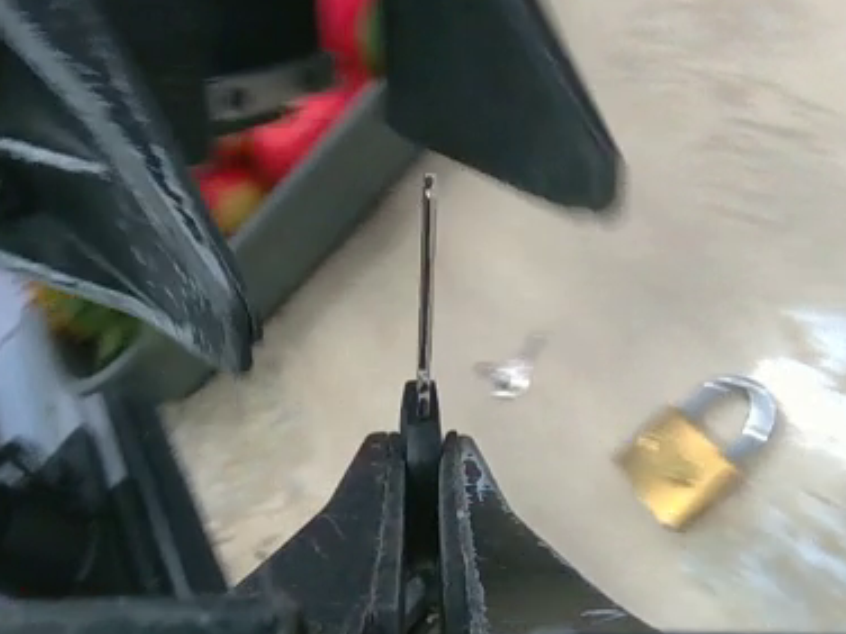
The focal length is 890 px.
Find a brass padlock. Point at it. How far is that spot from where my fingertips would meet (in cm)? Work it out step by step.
Where the fingertips would meet: at (425, 455), depth ≈ 14.9 cm
Brass padlock: at (673, 464), depth ≈ 31.6 cm
Ahead = object depth - fingertip depth = 31.6 - 14.9 = 16.7 cm
Right of the fingertips ≈ 8.7 cm
Down from the fingertips ≈ 2.3 cm
Total distance = √(ahead² + right² + down²) = √(16.7² + 8.7² + 2.3²) = 19.0 cm
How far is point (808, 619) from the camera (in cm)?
27.7
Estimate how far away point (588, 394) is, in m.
0.37
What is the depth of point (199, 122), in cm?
18.8
